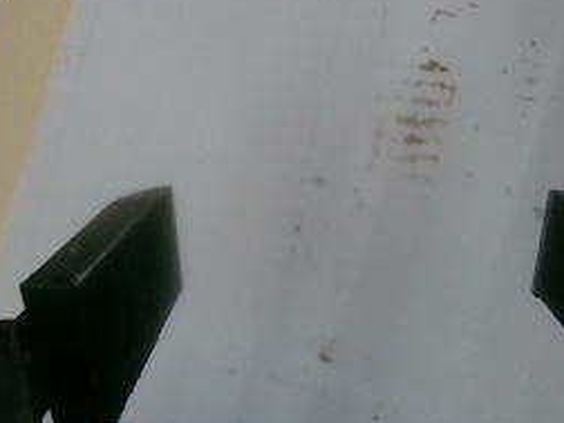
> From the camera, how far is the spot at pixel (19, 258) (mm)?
347 mm or so.
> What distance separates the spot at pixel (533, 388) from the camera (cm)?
24.7 cm or so.
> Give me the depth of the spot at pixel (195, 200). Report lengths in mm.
Estimated at 313 mm.
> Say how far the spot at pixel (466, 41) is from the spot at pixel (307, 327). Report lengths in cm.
It comes to 19.1 cm.
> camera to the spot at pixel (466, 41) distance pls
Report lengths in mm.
That's 275 mm.
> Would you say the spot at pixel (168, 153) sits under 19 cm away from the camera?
no
